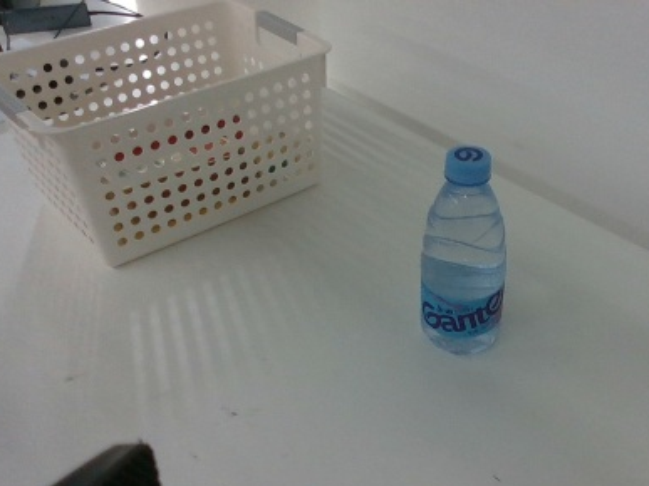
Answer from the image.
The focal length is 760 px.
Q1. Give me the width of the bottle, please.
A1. 6.0 centimeters

